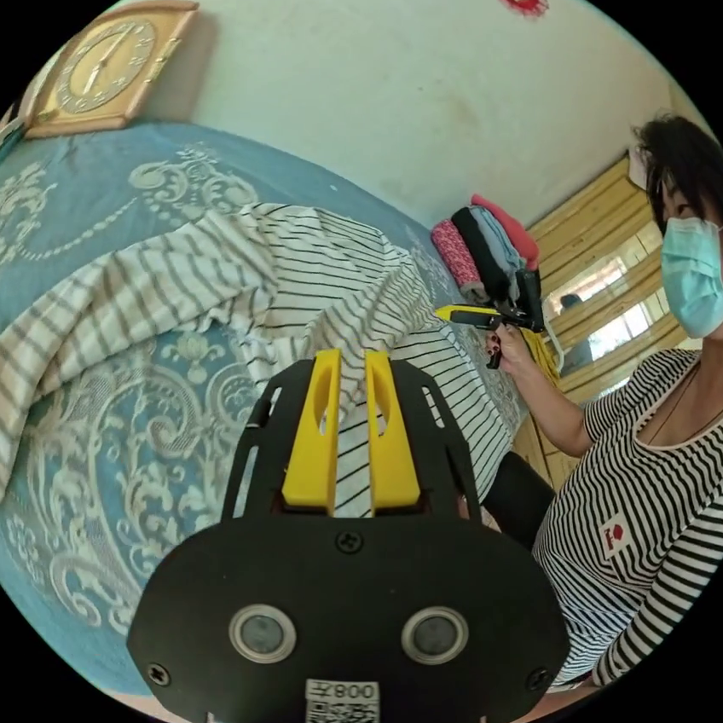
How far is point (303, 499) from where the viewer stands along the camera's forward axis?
0.061 metres

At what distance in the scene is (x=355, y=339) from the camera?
0.383 m

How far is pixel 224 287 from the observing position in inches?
9.94

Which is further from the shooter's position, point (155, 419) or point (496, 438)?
point (496, 438)

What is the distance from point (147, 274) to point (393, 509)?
0.317 metres

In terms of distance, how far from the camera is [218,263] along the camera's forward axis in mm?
259

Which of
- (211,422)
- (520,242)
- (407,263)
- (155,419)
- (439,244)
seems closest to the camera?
(155,419)

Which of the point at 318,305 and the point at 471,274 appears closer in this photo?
the point at 318,305

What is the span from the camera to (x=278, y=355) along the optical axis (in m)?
0.279

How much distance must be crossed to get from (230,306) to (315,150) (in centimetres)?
74.6

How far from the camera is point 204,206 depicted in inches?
11.84

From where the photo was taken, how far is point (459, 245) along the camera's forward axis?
3.200 feet

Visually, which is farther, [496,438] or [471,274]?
[471,274]

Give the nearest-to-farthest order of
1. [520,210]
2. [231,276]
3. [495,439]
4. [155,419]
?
[155,419] → [231,276] → [495,439] → [520,210]

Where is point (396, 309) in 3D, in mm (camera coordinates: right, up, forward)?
(76, 114, 516)

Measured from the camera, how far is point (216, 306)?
238 millimetres

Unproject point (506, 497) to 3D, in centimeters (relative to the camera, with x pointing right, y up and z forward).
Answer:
(39.7, -36.6, 52.5)

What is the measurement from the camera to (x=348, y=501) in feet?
0.827

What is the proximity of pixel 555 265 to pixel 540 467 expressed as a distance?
1.539 m

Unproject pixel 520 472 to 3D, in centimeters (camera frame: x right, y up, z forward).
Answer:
(44.7, -30.8, 54.6)

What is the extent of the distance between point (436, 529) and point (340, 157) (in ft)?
3.276

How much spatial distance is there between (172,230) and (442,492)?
0.417m

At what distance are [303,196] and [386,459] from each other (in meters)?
0.630
